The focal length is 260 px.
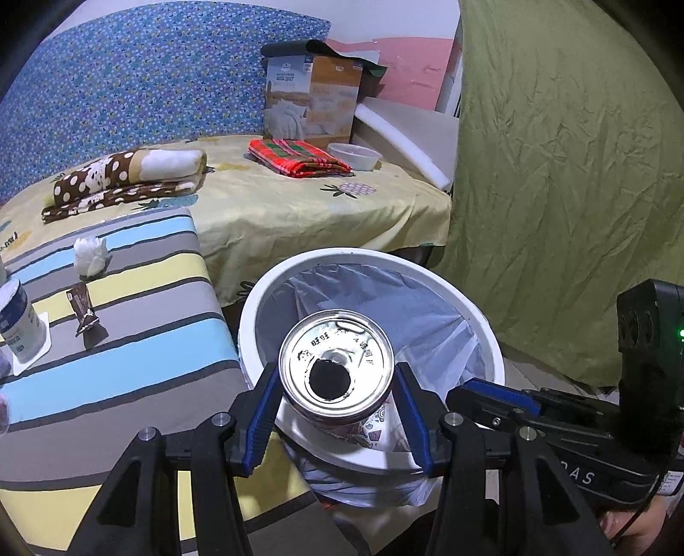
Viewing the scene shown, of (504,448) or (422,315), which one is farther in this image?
(422,315)

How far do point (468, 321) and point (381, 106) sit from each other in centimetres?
119.6

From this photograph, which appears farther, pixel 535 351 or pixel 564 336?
pixel 535 351

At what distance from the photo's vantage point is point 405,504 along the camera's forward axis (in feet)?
0.619

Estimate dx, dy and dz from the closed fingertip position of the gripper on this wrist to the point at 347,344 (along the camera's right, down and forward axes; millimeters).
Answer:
(4, -16, -20)

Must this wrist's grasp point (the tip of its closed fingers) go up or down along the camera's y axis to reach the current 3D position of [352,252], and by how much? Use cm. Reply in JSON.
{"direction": "up", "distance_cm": 9.0}

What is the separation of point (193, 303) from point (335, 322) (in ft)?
0.491

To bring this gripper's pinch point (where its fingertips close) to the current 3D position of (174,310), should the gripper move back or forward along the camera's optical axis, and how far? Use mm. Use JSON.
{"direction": "forward", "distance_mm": 60}

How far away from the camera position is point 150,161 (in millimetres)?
453

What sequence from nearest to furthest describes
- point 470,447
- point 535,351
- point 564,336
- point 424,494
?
point 470,447 < point 424,494 < point 564,336 < point 535,351

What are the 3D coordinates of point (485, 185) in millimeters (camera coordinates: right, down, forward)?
(518, -405, 762)

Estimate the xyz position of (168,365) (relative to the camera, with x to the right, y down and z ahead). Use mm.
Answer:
(-120, 46, 154)

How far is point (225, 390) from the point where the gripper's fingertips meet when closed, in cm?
8.0

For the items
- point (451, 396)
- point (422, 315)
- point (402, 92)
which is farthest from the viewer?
point (402, 92)

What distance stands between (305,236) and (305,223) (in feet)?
0.103

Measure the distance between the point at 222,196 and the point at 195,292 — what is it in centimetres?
43.2

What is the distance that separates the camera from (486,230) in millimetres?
815

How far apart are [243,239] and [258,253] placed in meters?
0.046

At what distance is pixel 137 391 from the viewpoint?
0.431ft

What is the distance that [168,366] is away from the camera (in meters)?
0.153

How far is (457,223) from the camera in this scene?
87.7 centimetres

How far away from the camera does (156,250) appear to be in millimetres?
242

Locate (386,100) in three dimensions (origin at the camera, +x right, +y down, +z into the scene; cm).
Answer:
(22.3, -93.8, 96.1)

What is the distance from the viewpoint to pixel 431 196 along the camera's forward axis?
0.817 metres

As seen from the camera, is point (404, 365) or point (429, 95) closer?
point (404, 365)

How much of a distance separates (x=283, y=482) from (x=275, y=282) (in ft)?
0.561

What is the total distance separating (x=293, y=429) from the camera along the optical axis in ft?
0.457
